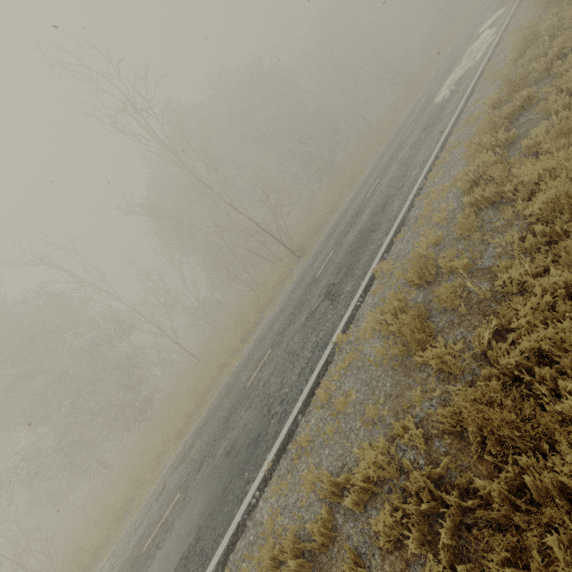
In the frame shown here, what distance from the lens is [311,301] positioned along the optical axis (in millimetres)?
10219

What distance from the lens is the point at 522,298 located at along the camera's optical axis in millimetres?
3734

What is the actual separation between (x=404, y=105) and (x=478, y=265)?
27.0m

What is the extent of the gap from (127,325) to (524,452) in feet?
74.1

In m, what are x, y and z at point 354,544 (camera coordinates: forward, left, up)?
(3.62, -0.87, -3.28)

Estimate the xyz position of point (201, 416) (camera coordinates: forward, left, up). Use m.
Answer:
(12.98, 3.83, -5.90)

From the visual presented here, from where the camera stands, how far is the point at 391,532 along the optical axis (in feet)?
10.6

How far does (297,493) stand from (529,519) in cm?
345

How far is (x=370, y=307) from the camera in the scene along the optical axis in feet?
23.5

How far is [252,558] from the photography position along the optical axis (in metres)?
4.75

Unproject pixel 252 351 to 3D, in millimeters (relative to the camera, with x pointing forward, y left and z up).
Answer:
(12266, 1437, -2817)

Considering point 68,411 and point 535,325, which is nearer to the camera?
point 535,325

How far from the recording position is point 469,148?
28.2 ft

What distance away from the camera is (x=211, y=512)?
642 cm

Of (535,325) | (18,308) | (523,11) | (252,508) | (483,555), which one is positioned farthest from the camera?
(18,308)

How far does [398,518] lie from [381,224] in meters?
8.40

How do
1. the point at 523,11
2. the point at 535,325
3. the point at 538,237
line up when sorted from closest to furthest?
the point at 535,325 → the point at 538,237 → the point at 523,11

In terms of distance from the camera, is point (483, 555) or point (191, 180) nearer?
point (483, 555)

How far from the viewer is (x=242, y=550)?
16.8 feet

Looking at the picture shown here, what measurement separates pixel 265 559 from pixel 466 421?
365 cm

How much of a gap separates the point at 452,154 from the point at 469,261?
6.18 metres

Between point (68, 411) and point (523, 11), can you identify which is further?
point (68, 411)

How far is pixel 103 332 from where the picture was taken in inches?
942
